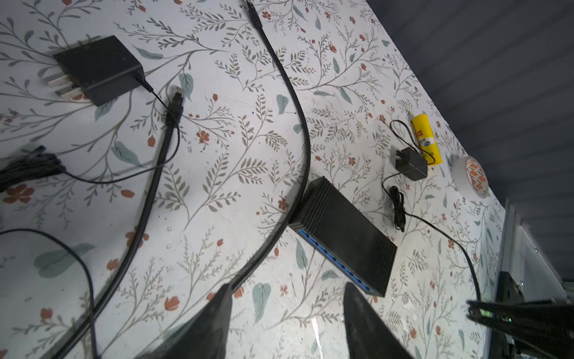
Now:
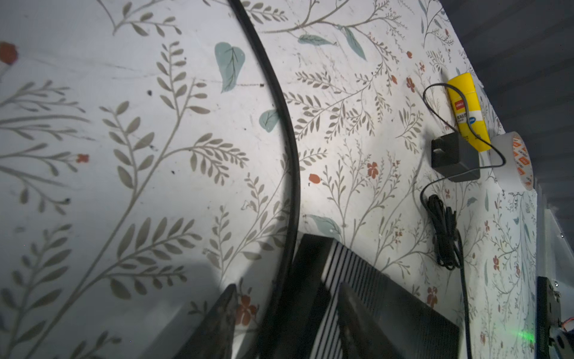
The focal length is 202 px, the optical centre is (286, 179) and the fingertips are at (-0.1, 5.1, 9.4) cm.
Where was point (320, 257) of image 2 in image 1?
[317, 184]
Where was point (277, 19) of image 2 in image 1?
[303, 84]
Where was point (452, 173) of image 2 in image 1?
[404, 169]
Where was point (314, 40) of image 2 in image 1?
[322, 93]
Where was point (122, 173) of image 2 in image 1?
[243, 140]
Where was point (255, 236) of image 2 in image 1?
[289, 176]
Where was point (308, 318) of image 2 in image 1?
[308, 208]
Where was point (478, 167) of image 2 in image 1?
[426, 170]
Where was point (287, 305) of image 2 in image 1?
[301, 204]
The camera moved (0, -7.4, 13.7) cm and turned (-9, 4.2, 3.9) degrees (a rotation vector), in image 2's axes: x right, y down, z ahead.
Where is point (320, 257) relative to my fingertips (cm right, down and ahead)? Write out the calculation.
In image 1: (317, 184)
Lens distortion: small
Without the rotation = (317, 184) rotated by (9, -4.2, -3.9) degrees = (301, 151)
Disparity in y = 151 - 257 = -106 px
Pixels from centre = 151 - 179 = -28 px
Depth = (focal length * move down - pixels from centre * move ahead) / disparity = (202 * (-7.4) - (-28) * 13.7) / (-106) = (-1494.8 - (-383.6)) / (-106) = -1111.2 / (-106) = 10.5 cm
Right of the camera: about 1.7 cm
Down from the camera: about 3.8 cm
Offset = (right, down, depth) - fingertips = (1.7, 3.8, 10.5) - (-0.1, 5.1, 9.4) = (1.8, -1.3, 1.1) cm
Would closing now pinch that exact spot? no
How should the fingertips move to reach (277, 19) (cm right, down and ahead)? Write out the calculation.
In image 1: (303, 84)
Lens distortion: small, but non-square pixels can throw off triangulation
Depth by eye: about 14.8 cm
Right of the camera: about -0.7 cm
Down from the camera: about -11.0 cm
Offset = (right, down, depth) - fingertips = (-0.7, -11.0, 14.8) - (-0.1, 5.1, 9.4) = (-0.6, -16.1, 5.4) cm
Would closing now pinch that exact spot? no
